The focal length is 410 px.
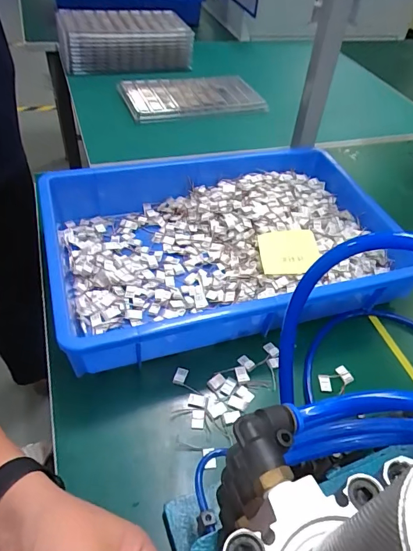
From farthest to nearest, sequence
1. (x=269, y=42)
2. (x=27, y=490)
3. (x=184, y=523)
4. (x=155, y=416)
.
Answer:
(x=269, y=42)
(x=155, y=416)
(x=184, y=523)
(x=27, y=490)

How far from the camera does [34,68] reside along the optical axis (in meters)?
1.256

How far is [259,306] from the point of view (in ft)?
1.407

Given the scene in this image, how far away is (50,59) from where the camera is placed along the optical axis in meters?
1.141

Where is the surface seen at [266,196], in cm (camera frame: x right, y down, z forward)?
(8.9, -11.6, 60.8)

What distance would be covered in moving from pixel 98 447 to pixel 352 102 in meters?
0.917

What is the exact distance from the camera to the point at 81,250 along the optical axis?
55.6 cm

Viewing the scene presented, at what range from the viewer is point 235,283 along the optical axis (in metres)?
0.526

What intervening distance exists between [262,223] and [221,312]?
0.636 ft

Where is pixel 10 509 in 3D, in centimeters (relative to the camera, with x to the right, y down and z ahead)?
(-13.4, 16.0, 28.3)

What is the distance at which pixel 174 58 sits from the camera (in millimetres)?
964

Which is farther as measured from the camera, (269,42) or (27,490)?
(269,42)

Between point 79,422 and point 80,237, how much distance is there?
0.260 m

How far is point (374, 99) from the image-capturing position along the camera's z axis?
1.003 metres

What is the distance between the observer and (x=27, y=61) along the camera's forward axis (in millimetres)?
1252

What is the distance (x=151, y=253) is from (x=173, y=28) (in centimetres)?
67.6

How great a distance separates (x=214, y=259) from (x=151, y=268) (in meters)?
0.086

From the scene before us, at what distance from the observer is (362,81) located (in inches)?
39.07

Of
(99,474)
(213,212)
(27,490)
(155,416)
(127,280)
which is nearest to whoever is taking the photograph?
(27,490)

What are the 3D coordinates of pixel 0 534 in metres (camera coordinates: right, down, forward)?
(-0.139, 0.175, 0.281)

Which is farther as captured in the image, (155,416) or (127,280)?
(127,280)

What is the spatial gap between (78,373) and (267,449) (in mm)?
327

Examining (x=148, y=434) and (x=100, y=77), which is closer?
(x=148, y=434)
